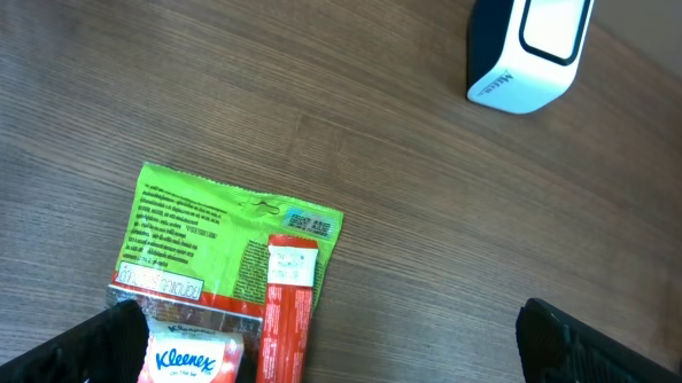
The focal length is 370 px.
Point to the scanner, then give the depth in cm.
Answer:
[535, 45], 32.4 cm

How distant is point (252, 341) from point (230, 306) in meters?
0.025

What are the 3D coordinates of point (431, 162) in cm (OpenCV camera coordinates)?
(8.2, -2.7, 34.1)

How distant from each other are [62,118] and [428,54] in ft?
1.003

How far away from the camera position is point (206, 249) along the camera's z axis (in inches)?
9.10

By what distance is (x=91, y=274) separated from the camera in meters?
0.223

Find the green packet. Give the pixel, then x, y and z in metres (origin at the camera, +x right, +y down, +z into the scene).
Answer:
(230, 229), at (-0.072, 0.025, 0.241)

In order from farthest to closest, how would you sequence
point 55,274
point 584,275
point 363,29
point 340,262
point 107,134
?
1. point 584,275
2. point 363,29
3. point 340,262
4. point 107,134
5. point 55,274

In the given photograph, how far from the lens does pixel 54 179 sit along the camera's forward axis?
0.224 meters

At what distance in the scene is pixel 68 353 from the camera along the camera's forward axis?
0.068 metres

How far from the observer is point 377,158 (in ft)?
1.044

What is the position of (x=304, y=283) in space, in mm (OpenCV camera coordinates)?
(-24, 60, 243)

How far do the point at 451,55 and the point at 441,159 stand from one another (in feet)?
0.368

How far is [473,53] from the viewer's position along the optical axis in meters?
0.363

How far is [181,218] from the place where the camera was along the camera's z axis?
0.230m

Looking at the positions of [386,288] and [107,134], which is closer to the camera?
[107,134]

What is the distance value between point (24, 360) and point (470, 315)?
32.3 cm

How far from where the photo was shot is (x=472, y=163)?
0.360 meters

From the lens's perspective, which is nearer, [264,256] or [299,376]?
[299,376]
